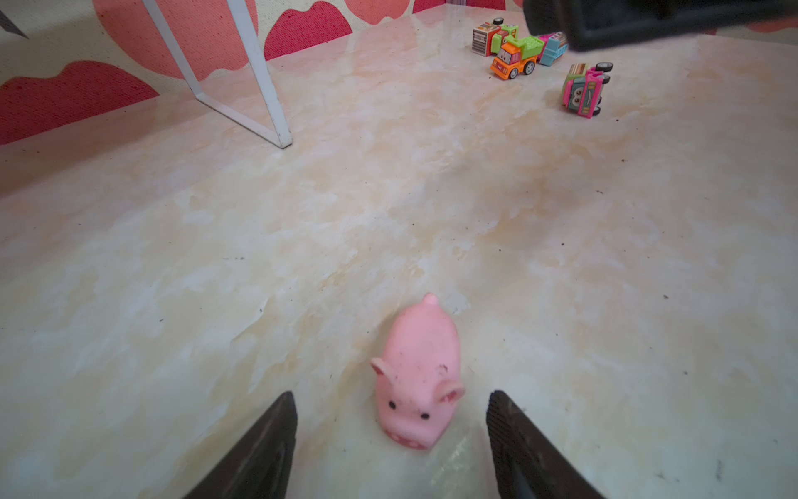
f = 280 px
the others near (514,60) in-plane gripper correction	right: 138 mm, up: 118 mm
measured fingertip distance to the small pink pig near (419,376)	13 mm
gripper approach offset of the others near (514,60)	295 mm
